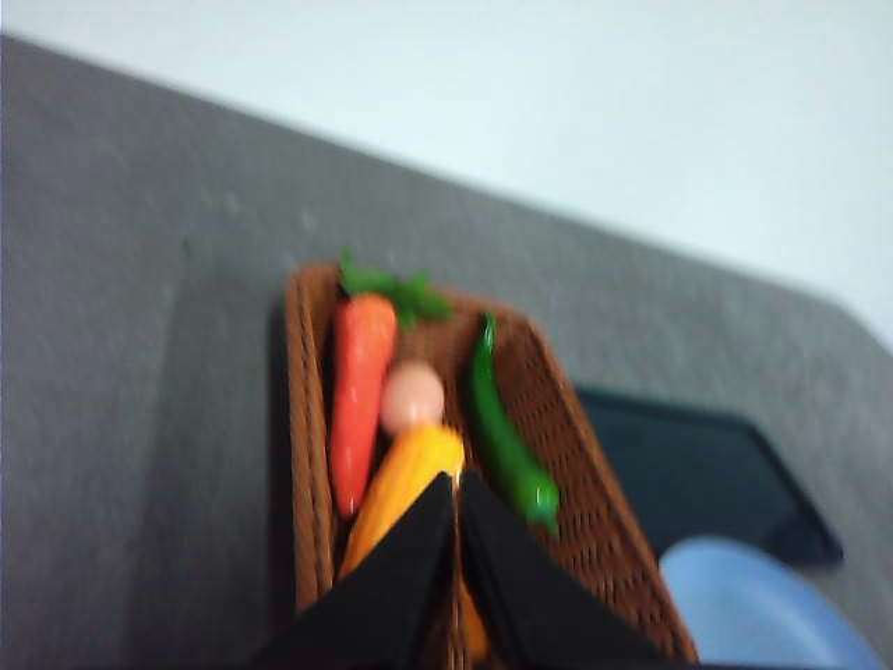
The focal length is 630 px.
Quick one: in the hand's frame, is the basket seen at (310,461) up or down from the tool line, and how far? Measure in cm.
Down by 9.4 cm.
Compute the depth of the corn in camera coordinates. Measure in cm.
33.2 cm.
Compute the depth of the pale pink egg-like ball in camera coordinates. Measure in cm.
39.3 cm.
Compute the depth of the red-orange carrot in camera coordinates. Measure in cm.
37.6 cm.
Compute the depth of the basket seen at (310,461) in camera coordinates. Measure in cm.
30.7 cm.
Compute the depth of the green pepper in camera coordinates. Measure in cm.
41.6 cm.
